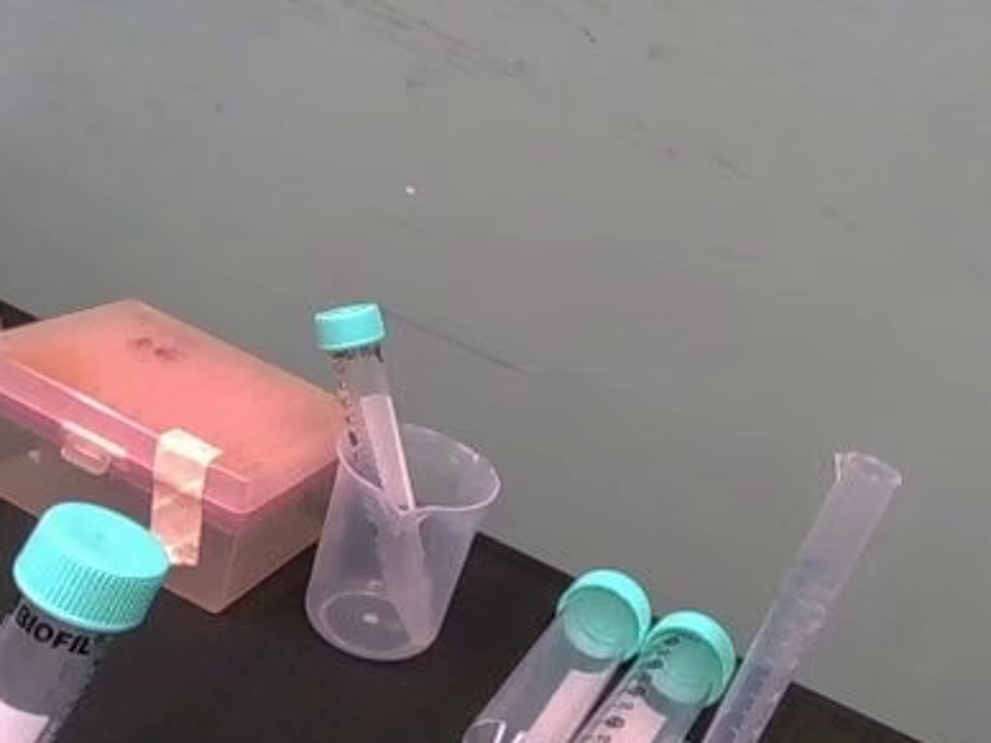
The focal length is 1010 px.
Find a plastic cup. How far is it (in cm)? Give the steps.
Location: (397, 568)
Opposite edges: (341, 646), (433, 430)
Size in the image = √((433 − 341)² + (646 − 430)²) = 235 px
Physical size ≈ 8.3 cm
Distance from the camera = focal length × physical size ÷ size in the image = 1010 × 8.3 ÷ 235 = 35.7 cm
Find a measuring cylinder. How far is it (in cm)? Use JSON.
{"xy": [800, 619], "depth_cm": 30.7}
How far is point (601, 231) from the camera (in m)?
0.655
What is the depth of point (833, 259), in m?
0.610
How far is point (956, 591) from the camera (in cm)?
64.8
